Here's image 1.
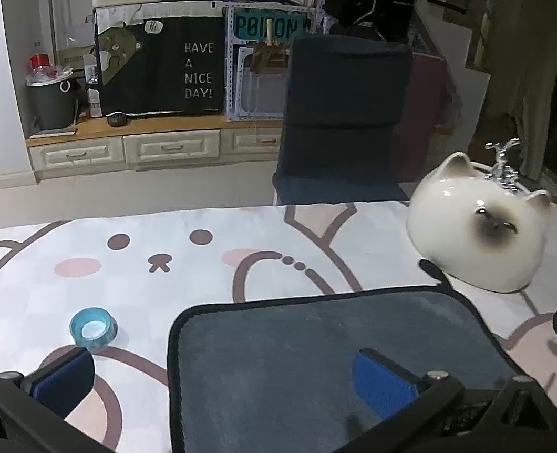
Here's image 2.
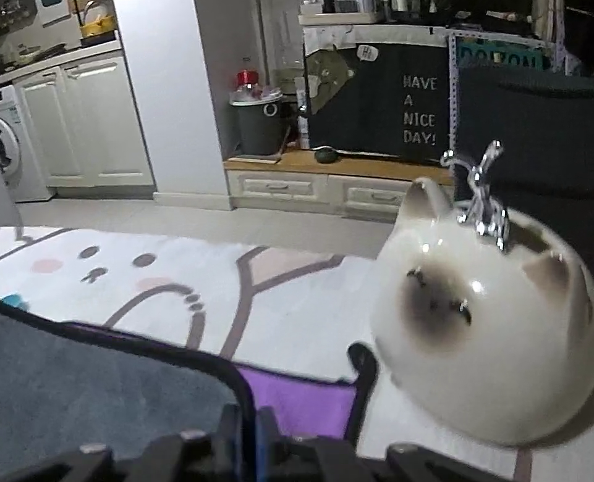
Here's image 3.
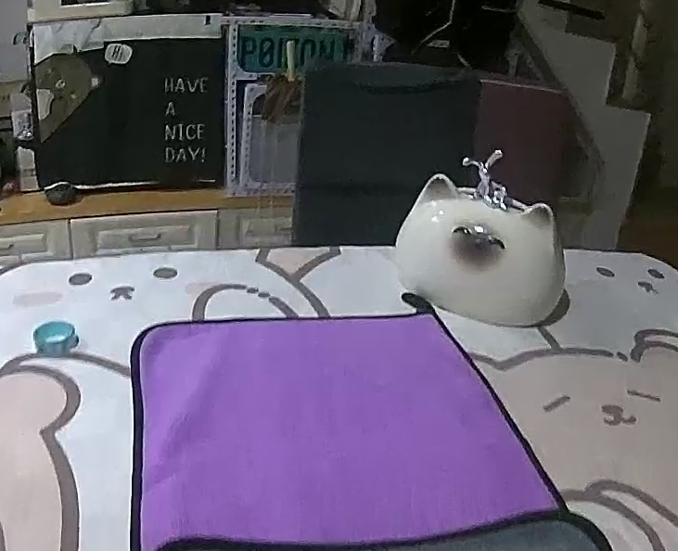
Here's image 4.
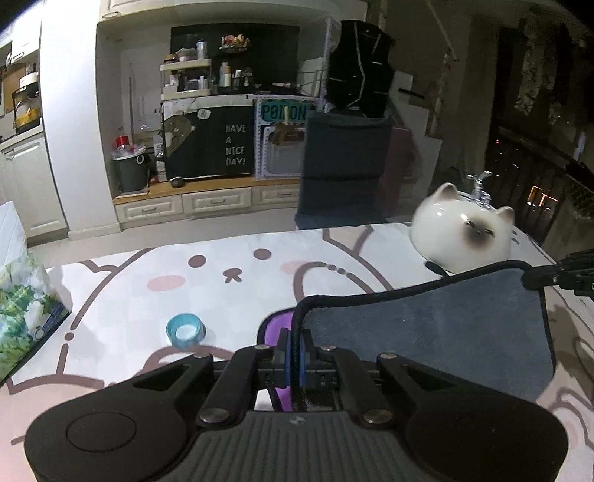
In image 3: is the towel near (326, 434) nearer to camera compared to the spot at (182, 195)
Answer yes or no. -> yes
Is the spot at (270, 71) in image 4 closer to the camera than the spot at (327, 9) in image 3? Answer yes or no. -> yes
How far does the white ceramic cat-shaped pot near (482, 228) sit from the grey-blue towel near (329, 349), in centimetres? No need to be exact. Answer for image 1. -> 21
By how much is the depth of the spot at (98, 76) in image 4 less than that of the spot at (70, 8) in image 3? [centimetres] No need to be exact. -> 90
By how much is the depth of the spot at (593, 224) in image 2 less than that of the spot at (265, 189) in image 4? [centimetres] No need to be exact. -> 99
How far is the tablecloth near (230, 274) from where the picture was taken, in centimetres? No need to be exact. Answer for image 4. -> 34
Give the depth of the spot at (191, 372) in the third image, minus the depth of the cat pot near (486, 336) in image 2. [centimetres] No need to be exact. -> 32
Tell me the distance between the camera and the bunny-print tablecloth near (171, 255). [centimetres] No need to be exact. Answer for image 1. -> 39
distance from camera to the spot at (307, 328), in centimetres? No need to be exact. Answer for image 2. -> 35
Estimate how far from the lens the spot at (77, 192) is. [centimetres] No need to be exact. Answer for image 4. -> 142
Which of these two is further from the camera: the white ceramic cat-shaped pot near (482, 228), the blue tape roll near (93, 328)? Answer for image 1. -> white ceramic cat-shaped pot
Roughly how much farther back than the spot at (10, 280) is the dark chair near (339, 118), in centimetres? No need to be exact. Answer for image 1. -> 77
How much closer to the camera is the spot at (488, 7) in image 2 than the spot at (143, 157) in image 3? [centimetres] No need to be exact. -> 47
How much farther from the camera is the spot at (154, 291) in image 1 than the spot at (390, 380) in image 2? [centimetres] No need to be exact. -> 5
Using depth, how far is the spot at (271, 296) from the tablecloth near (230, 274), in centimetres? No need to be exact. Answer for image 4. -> 6
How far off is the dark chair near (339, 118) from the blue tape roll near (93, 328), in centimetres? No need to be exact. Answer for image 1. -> 95
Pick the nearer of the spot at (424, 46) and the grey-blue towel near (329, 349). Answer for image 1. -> grey-blue towel near (329, 349)
